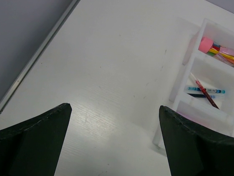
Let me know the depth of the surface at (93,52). About 44.9cm.
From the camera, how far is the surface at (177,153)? About 10.0cm.
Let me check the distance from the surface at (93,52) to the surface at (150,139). About 27.1cm.
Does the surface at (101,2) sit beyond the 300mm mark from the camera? Yes.
